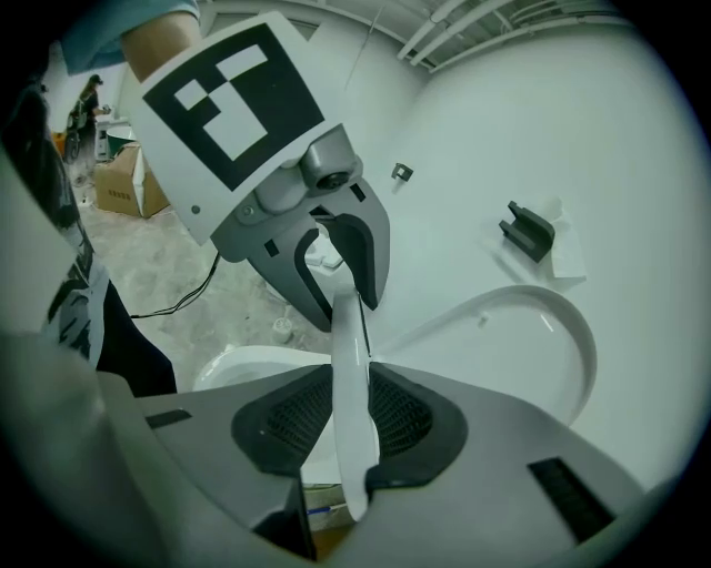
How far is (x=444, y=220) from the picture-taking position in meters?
0.75

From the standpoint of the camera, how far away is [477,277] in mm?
538

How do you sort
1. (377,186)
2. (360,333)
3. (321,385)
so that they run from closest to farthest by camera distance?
(321,385) < (360,333) < (377,186)

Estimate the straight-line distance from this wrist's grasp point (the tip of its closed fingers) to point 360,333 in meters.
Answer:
0.03

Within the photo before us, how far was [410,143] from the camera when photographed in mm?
1279

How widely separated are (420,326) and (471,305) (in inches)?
5.89

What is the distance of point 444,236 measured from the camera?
0.73 m

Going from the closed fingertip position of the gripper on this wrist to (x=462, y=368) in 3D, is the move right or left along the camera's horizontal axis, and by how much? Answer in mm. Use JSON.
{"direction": "right", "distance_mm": 267}

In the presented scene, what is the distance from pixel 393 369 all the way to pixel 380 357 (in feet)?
1.59

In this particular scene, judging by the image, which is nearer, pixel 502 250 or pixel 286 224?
pixel 286 224

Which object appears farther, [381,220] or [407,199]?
[407,199]

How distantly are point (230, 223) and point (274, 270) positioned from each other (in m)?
0.04

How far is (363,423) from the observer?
0.274ft

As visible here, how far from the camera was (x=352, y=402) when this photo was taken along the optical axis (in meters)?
0.09

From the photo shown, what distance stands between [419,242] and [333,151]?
0.92 m

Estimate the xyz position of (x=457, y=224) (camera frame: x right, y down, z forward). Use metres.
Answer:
(0.477, -0.263, 0.677)

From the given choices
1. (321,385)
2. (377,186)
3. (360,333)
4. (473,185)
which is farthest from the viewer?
(377,186)

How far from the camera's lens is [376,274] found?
144 millimetres

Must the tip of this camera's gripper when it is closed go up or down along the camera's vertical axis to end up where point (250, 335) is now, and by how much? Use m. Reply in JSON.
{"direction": "down", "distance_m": 0.231}

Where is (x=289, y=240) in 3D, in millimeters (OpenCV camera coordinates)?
(-39, -26, 99)

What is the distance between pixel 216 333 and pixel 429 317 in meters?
1.04

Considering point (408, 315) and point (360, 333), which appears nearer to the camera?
point (360, 333)

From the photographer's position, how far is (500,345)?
28.3 centimetres

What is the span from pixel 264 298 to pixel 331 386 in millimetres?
1051

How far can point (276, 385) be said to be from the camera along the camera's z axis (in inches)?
2.77

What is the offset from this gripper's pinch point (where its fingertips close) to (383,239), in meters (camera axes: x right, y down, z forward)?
(0.033, -0.089, 0.029)

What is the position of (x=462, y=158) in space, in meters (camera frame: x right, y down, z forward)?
(0.597, -0.675, 0.696)
